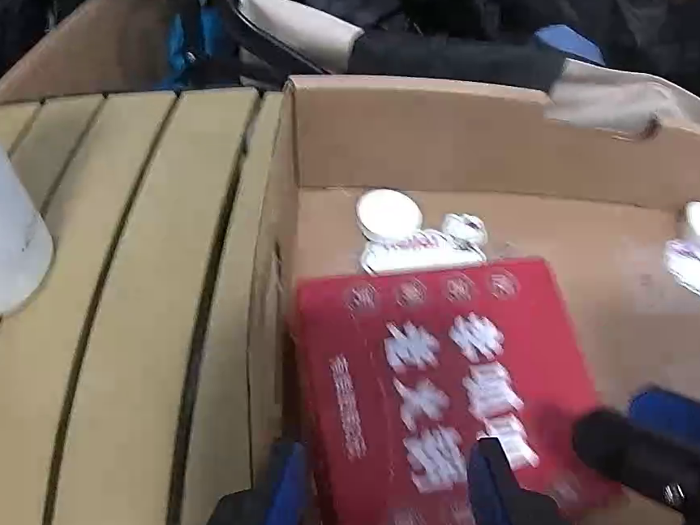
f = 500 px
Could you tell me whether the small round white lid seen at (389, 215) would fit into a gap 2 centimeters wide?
no
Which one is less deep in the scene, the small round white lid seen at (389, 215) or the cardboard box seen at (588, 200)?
the small round white lid
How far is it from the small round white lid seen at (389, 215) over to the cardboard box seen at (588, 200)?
about 12.5 centimeters
